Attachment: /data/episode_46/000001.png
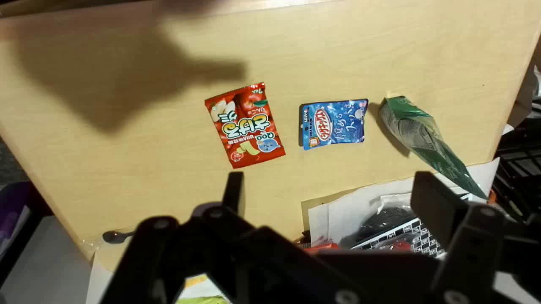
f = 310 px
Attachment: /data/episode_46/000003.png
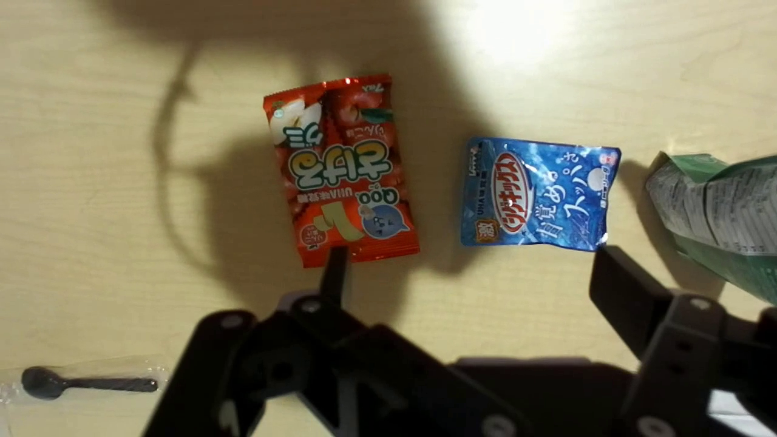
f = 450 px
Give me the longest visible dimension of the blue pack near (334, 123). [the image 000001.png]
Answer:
11.6 cm end to end.
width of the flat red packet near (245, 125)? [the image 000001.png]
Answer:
9.7 cm
